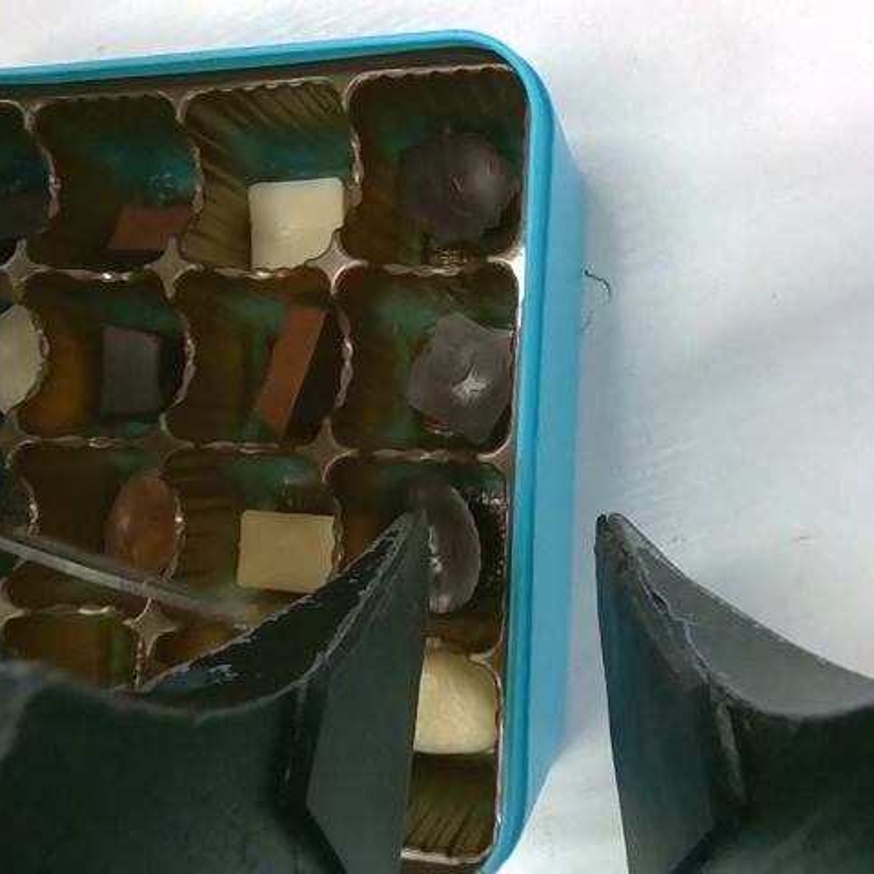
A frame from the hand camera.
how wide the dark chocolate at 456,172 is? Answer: ~2.5 cm.
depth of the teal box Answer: ~20.0 cm.
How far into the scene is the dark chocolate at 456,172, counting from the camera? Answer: ~18.6 cm.
